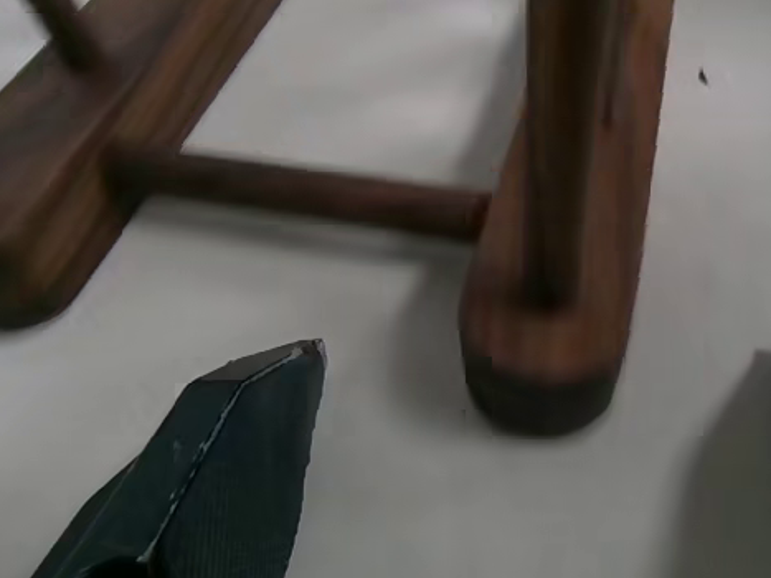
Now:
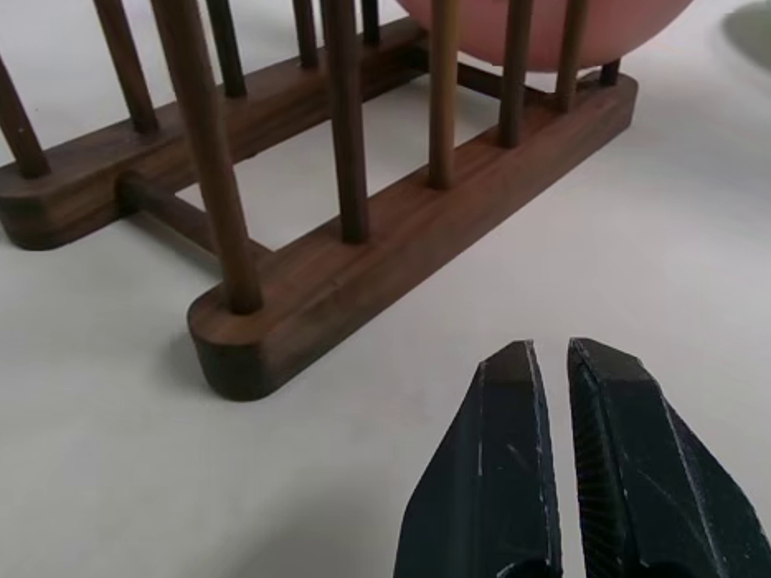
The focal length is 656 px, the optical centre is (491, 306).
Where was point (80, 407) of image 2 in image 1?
[234, 322]
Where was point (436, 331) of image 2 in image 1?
[683, 163]
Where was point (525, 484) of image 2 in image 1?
on the gripper
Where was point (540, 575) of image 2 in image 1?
on the gripper
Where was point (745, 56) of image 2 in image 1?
out of view
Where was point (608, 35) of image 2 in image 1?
out of view
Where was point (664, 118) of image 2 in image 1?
out of view
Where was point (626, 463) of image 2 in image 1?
on the gripper
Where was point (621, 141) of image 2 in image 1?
out of view
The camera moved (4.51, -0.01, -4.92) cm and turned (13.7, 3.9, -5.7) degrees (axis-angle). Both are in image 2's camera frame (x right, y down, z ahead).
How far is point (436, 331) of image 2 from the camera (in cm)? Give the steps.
Same point in image 1: (683, 163)
Lens distortion: small
Corrected for the turn = (683, 163) rotated by (-13.7, -3.9, 5.7) degrees = (637, 340)
Shift in x = 637 - 436 = 201 px
Pixels from centre = 637 - 491 = 146 px
Depth = (focal length * move right - pixels from centre * move ahead) / shift = (656 * 4.51 - 146 * (-4.92)) / 201 = (2958.56 - (-718.32)) / 201 = 3676.88 / 201 = 18.3 cm
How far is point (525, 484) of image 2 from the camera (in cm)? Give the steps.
Same point in image 1: it moves with the camera, so can't triangulate
Depth by eye ~ 6.7 cm
